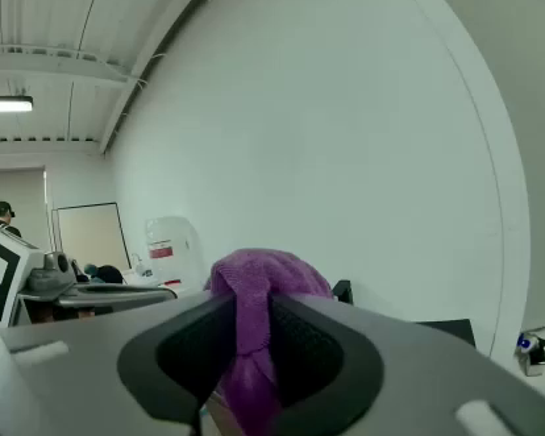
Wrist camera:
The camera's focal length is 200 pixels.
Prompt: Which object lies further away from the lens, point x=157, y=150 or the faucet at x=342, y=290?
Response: point x=157, y=150

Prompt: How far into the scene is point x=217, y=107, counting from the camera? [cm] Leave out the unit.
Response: 98.9

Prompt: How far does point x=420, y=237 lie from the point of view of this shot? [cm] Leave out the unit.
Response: 56.6

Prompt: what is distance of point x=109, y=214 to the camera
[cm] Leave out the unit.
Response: 282.7

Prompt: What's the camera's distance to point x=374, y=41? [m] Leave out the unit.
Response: 0.486

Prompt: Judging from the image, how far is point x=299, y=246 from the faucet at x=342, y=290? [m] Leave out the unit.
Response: 0.266

